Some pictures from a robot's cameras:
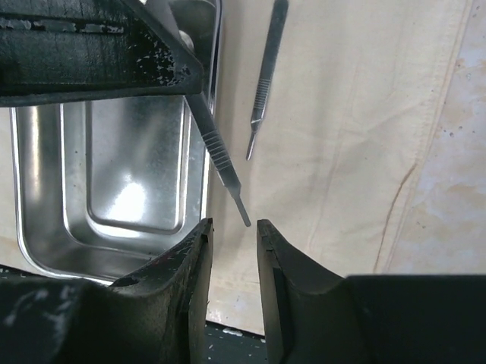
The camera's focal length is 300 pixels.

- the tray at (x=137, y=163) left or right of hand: left
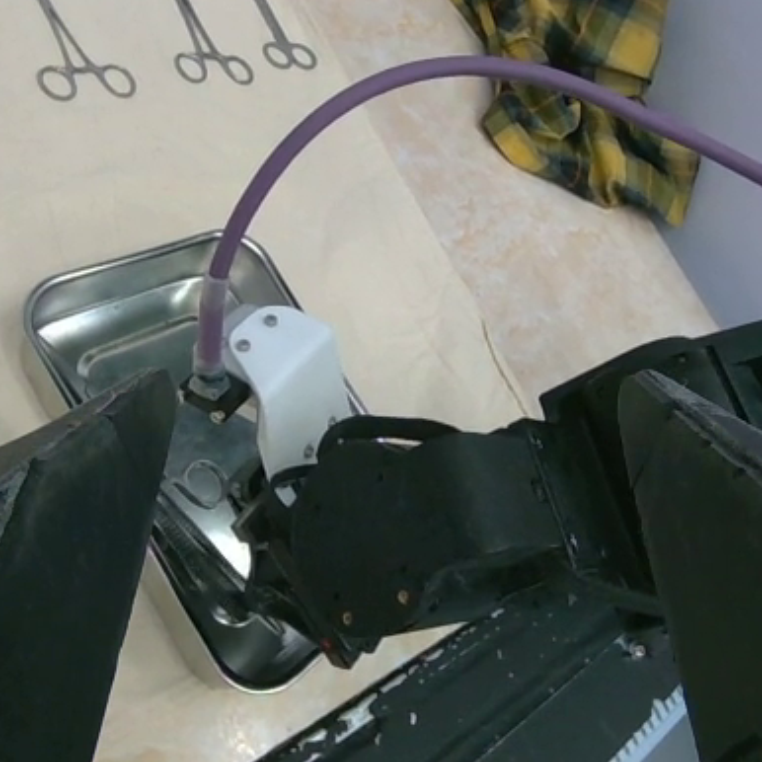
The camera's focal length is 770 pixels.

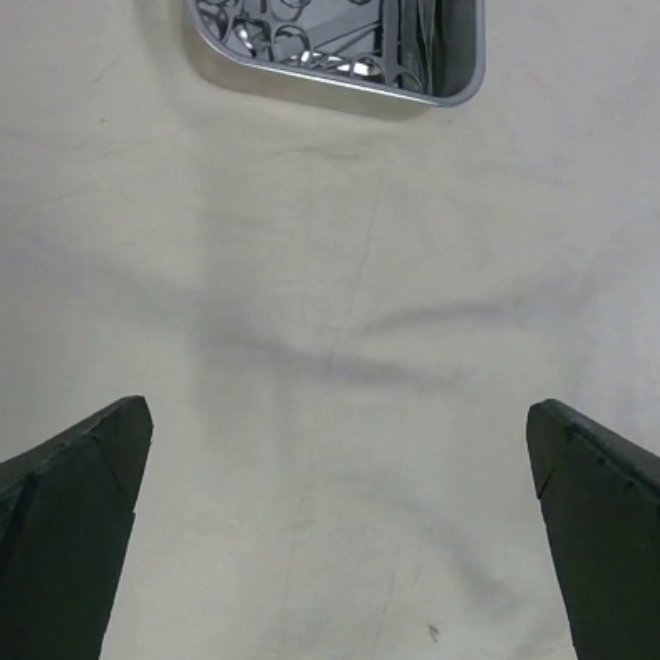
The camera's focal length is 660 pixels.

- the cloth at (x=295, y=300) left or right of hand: left
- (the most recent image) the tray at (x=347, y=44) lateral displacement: right 0.003 m
